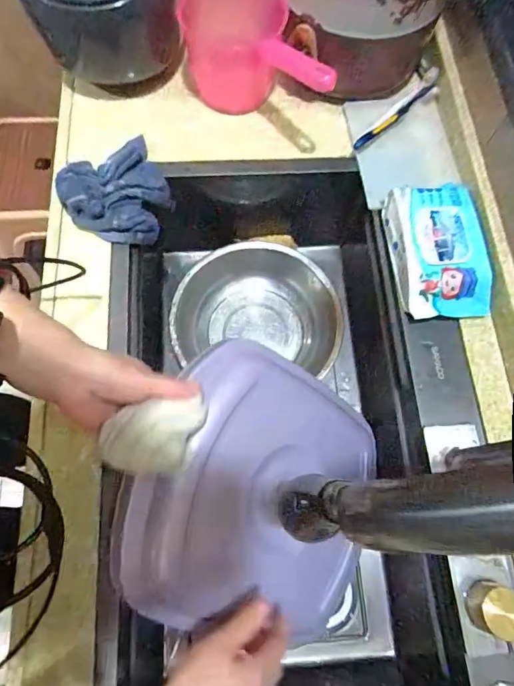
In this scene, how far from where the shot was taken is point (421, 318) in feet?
1.838

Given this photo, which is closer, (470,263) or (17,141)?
(470,263)

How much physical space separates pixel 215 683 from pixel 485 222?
60.5 cm

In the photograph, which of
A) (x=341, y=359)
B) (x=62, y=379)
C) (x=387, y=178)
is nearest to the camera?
(x=62, y=379)

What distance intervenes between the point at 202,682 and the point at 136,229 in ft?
1.668

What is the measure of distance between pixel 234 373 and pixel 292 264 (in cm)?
30.3

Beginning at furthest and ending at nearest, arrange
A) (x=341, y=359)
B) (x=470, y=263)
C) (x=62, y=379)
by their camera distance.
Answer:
1. (x=341, y=359)
2. (x=470, y=263)
3. (x=62, y=379)

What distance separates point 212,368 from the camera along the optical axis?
1.686 ft

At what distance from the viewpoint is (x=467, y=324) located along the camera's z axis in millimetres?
565

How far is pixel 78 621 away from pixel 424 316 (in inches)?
21.04

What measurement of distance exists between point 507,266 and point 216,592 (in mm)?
537

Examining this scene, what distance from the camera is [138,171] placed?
602 millimetres

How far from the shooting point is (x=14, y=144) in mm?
1019

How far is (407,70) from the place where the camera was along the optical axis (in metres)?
0.637

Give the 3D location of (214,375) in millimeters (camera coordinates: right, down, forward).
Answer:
(-51, 39, 514)

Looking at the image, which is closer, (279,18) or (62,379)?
(62,379)

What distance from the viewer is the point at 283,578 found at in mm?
543

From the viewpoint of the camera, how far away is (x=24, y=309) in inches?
14.56

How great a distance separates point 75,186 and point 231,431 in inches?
15.26

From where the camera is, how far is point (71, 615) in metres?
0.458

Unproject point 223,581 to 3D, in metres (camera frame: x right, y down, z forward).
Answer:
(-0.039, 0.276, 0.501)

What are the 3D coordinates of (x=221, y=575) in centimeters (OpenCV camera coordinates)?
(-4.1, 26.9, 50.0)

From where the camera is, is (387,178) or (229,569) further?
(387,178)
